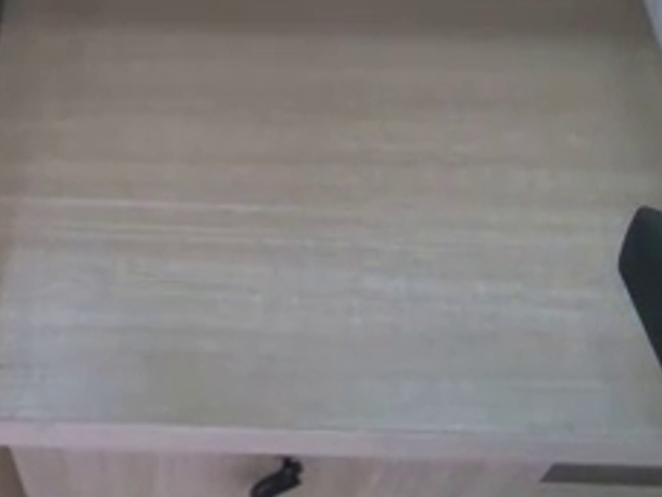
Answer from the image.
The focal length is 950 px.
> What's the camera's distance to the spot at <596, 91>? Tell me briefly.
Estimated at 59.0cm.
> How far does the spot at <362, 244> lie from the point of view of this shot? Tell me briefly.
Estimated at 49.6cm.
> How far from the spot at <67, 169> is the spot at <180, 319>? Tell me briefly.
Roughly 11.0cm in a straight line.
> Looking at this photo, what's the depth of the spot at <328, 134>? Tell me briefly.
I'd estimate 53.7cm.
